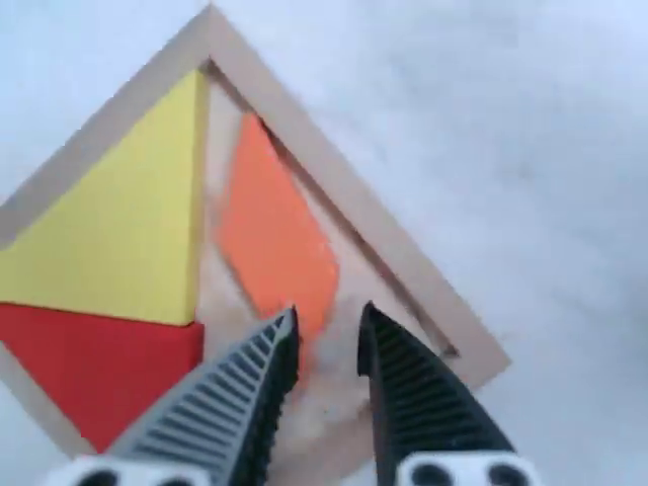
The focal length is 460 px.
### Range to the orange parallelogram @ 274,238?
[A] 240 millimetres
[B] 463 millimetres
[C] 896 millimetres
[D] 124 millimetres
D

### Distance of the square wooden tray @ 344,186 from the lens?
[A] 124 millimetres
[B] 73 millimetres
A

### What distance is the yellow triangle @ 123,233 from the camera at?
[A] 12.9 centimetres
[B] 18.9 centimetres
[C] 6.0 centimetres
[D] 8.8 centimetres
A

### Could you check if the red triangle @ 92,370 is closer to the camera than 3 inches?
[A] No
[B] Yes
A

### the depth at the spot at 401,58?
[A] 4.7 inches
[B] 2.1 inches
A

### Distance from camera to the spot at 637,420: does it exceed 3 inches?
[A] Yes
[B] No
A

